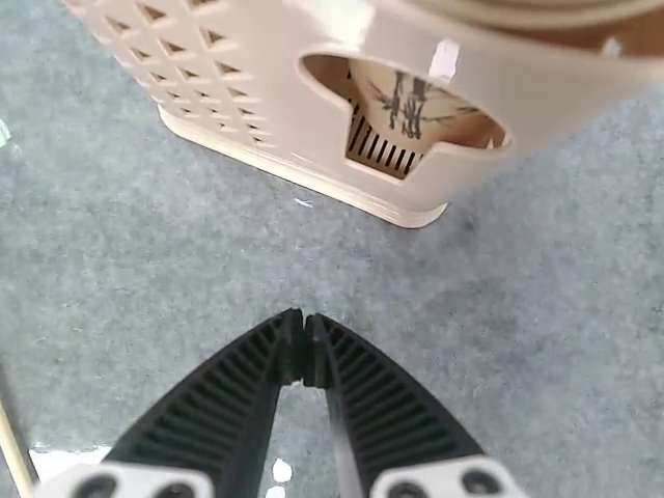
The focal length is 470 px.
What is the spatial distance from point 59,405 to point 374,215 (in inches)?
6.46

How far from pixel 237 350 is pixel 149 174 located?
0.455 ft

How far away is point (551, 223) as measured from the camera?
0.23 meters

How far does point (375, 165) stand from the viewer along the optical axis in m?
0.17

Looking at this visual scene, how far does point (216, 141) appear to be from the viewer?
0.21m

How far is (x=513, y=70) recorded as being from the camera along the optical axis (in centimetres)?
7.6

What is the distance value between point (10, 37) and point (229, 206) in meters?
0.13

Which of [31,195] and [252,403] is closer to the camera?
[252,403]

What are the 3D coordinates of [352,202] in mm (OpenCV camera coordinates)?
(5, -22, 217)

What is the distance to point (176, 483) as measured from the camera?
71mm

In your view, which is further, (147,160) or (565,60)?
(147,160)

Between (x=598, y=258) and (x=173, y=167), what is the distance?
0.673 ft

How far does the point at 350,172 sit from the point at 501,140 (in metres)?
0.08

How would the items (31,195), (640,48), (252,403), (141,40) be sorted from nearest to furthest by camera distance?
1. (640,48)
2. (252,403)
3. (141,40)
4. (31,195)

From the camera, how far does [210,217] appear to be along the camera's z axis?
21.8 centimetres

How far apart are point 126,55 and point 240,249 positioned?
96 mm

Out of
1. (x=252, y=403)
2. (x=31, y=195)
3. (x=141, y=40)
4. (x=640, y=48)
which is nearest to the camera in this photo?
(x=640, y=48)

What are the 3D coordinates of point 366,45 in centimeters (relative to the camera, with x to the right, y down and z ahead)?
(0.4, -3.7, 8.5)

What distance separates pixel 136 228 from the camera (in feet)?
0.71

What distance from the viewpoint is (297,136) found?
0.16m

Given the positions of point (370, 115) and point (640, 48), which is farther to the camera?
point (370, 115)

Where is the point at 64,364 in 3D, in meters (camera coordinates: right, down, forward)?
(-0.124, 0.051, 0.209)

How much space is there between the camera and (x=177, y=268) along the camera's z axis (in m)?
0.21
